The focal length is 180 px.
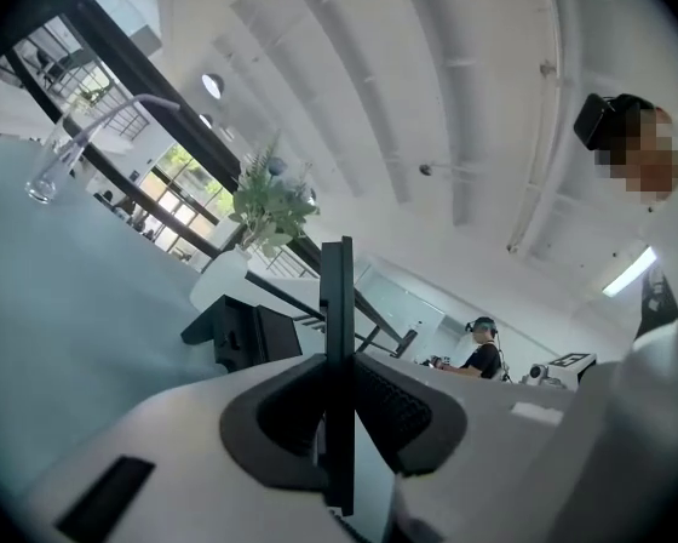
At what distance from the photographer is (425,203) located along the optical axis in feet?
11.622

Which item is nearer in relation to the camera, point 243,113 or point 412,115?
point 412,115

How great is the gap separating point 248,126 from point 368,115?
4075 mm

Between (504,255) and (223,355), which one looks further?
(504,255)

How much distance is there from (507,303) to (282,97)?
614.6 cm

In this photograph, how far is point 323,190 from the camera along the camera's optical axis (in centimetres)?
557.2

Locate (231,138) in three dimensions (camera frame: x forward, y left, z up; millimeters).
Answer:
(4491, 3442, 4169)

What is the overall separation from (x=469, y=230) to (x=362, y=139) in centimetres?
286.6

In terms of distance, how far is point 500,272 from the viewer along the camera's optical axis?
257.6cm

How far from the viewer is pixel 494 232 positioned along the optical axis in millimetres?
2695

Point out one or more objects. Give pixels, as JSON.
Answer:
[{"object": "handset", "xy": [337, 312]}]

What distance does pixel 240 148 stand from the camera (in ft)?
15.820

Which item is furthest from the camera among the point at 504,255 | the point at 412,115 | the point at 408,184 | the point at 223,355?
the point at 408,184

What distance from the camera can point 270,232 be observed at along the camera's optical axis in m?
0.325

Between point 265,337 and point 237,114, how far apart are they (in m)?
6.696

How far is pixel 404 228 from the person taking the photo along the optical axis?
3949 mm

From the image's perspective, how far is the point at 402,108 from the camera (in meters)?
2.178

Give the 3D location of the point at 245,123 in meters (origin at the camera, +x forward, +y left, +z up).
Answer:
(4.164, 2.861, 4.425)
